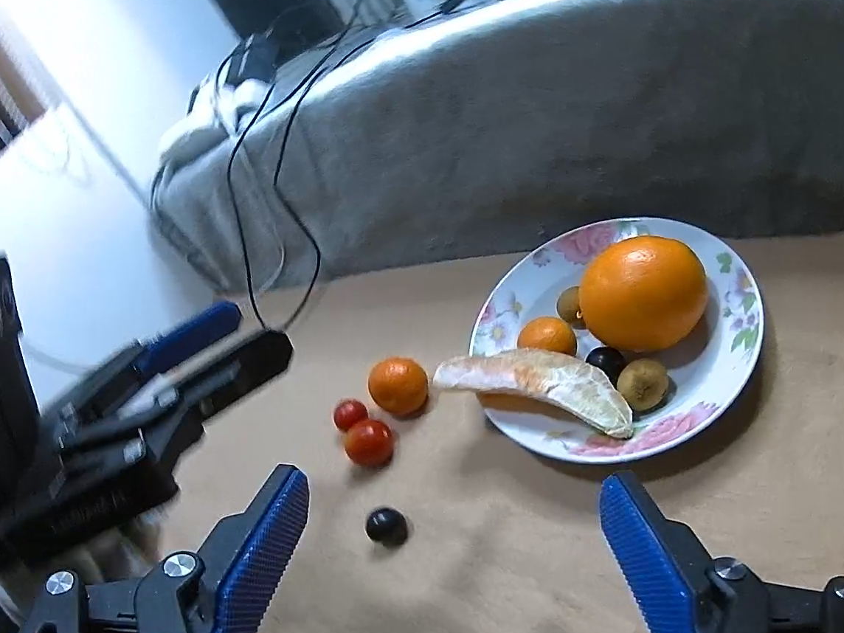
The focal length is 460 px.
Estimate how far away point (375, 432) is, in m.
0.290
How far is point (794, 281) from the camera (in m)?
0.233
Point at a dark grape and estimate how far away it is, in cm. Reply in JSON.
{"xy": [386, 526], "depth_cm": 24.6}
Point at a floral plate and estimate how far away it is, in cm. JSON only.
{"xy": [735, 359], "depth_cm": 20.0}
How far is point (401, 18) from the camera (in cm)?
85.9
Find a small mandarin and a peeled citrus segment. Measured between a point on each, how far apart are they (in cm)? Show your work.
Small mandarin: pixel (546, 336), depth ≈ 26.2 cm
Peeled citrus segment: pixel (535, 382), depth ≈ 23.2 cm
Offset in the image plane ≈ 2.8 cm
Depth offset = 26.2 − 23.2 = 3.0 cm
Total distance = √(offset in the image plane² + depth offset²) = √(2.8² + 3.0²) = 4.1 cm
